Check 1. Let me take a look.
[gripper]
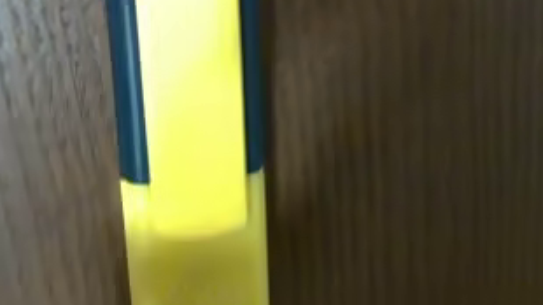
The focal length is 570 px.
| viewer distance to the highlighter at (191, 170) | 9 cm |
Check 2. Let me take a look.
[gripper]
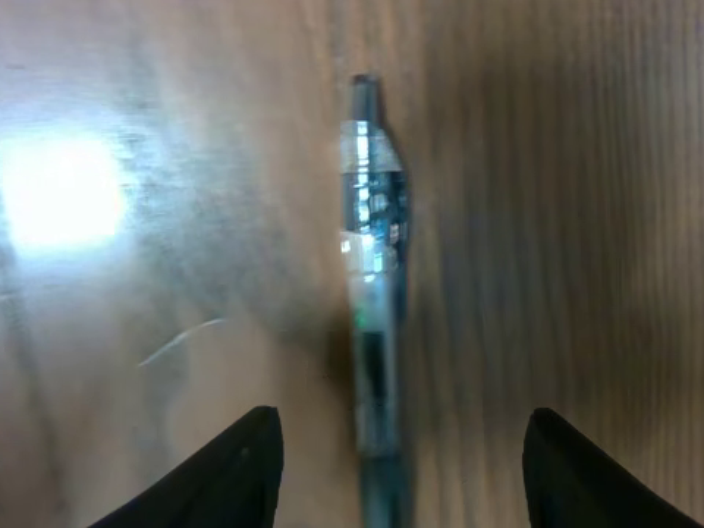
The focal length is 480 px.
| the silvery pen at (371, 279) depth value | 11 cm |
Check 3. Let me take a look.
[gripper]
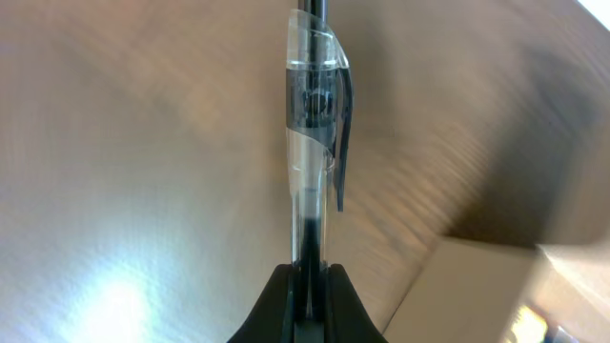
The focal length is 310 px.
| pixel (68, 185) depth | 21 cm |
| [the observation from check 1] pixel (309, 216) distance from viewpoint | 11 cm |
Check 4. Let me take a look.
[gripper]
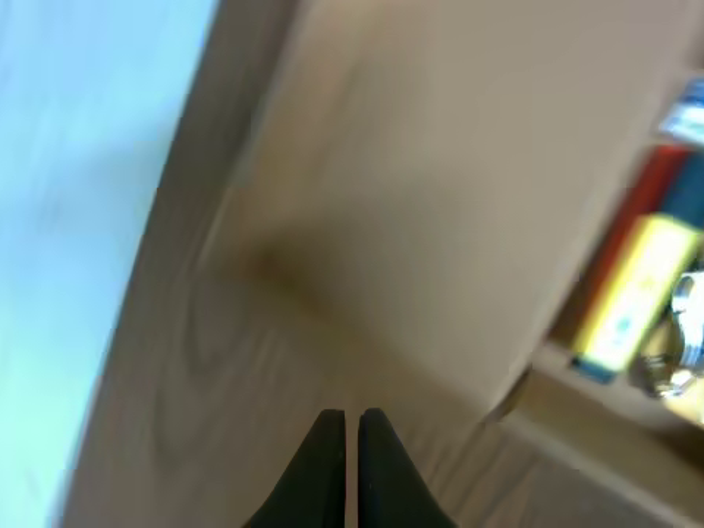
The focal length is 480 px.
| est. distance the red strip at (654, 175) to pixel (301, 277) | 22 cm |
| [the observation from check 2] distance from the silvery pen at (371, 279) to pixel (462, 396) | 4 cm |
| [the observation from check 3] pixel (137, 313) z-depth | 22 cm |
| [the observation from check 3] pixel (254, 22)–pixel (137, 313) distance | 24 cm |
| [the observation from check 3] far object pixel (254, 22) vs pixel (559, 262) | pixel (559, 262) |
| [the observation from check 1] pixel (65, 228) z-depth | 10 cm |
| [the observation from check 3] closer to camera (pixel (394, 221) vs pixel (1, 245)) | pixel (1, 245) |
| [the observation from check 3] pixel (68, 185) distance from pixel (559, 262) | 45 cm |
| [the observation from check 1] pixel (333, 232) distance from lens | 12 cm |
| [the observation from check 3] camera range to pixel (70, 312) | 21 cm |
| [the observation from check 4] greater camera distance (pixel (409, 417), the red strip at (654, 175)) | pixel (409, 417) |
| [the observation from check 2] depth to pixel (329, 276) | 12 cm |
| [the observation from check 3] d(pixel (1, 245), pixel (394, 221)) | 28 cm |
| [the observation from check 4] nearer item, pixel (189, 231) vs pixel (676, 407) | pixel (676, 407) |
